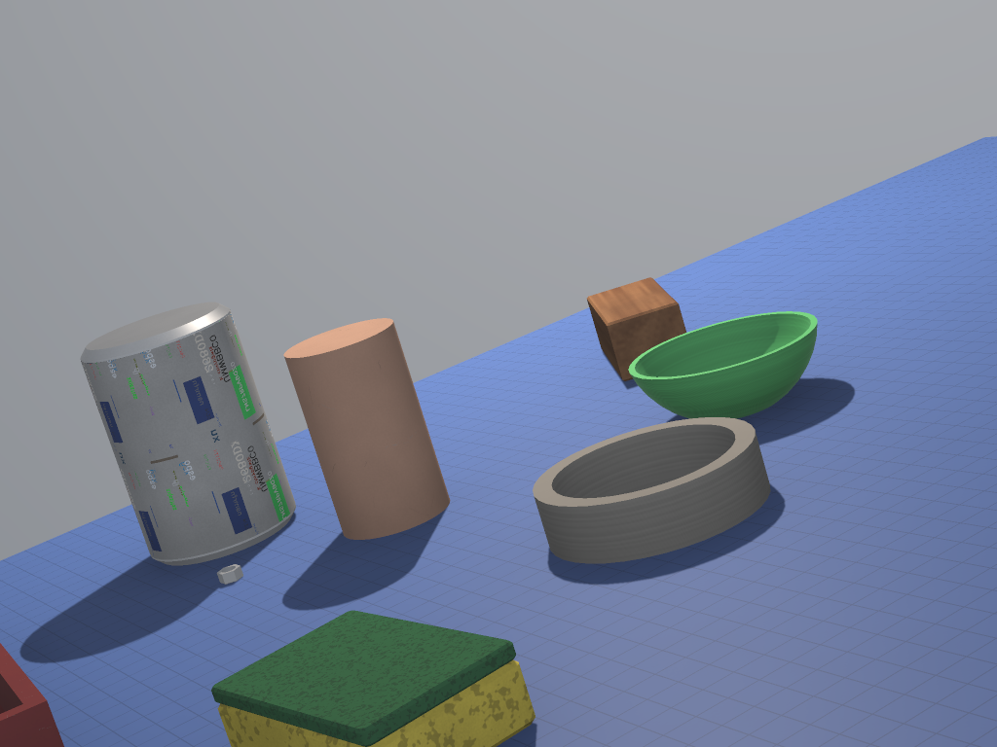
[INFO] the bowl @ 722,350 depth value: 89 centimeters
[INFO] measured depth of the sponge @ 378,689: 57 centimeters
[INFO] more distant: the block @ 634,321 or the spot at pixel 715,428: the block @ 634,321
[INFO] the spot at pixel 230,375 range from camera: 87 centimeters
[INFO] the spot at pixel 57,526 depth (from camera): 373 centimeters
